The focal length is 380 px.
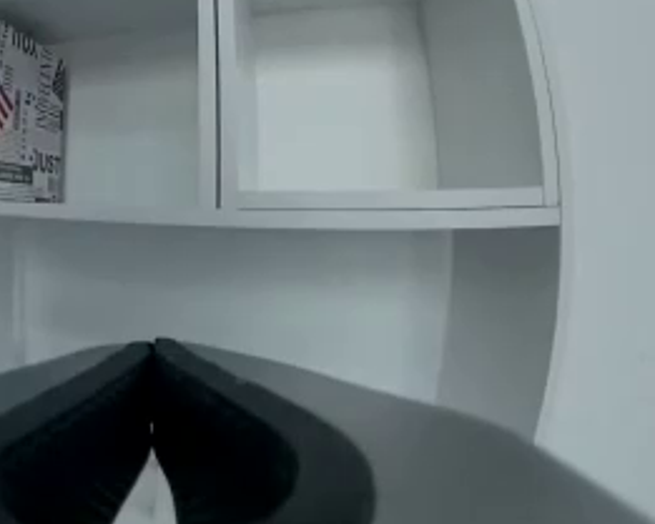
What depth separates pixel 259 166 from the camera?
52.7 cm

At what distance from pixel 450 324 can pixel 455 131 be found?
257 millimetres

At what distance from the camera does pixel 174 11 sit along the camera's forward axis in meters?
0.444

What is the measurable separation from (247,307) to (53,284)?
1.059 ft

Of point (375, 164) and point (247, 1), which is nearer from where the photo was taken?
point (247, 1)

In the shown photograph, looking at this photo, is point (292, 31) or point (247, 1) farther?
point (292, 31)

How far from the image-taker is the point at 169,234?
527mm

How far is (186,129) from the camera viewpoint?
0.506 meters

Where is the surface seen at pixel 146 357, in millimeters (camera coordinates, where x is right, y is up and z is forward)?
(-47, -28, 98)

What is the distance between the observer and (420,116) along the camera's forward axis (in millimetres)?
542

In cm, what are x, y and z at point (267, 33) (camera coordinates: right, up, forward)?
(-6.7, 33.5, 50.2)

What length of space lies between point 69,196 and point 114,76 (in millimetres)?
218

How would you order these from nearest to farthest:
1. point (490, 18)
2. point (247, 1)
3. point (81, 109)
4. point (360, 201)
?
1. point (360, 201)
2. point (490, 18)
3. point (247, 1)
4. point (81, 109)

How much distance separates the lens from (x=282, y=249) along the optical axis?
546 millimetres

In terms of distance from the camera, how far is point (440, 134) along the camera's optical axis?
0.530m

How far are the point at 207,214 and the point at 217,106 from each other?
0.093 meters

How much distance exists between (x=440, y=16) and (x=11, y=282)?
0.764 m

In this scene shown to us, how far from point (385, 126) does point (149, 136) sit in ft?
1.140

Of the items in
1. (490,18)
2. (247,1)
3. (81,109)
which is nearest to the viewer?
(490,18)

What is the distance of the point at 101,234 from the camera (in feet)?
1.695

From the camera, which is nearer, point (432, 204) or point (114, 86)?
point (432, 204)

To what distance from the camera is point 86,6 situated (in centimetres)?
37.7

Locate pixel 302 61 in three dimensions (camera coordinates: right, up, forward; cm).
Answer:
(-2.0, 28.6, 51.4)
